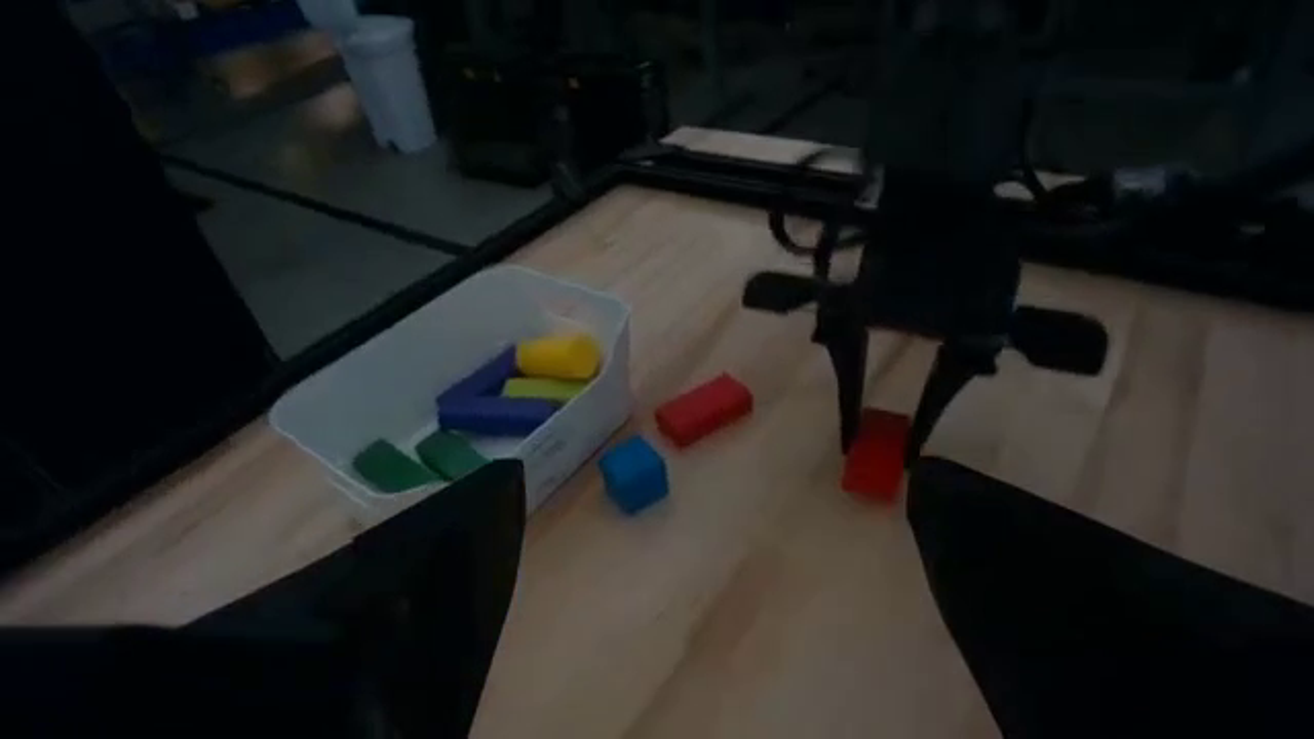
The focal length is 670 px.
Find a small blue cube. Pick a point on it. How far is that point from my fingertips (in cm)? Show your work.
Where the fingertips would meet: pixel (724, 492), depth ≈ 11.0 cm
Small blue cube: pixel (635, 473), depth ≈ 38.6 cm
Forward = object depth - fingertip depth = 38.6 - 11.0 = 27.6 cm
Right of the fingertips ≈ -2.6 cm
Down from the fingertips ≈ 3.7 cm
Total distance = sqrt(forward^2 + right^2 + down^2) = sqrt(27.6^2 + (-2.6)^2 + 3.7^2) = 28.0 cm
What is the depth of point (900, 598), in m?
0.336
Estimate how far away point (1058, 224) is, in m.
0.574
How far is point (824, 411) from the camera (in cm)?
45.0
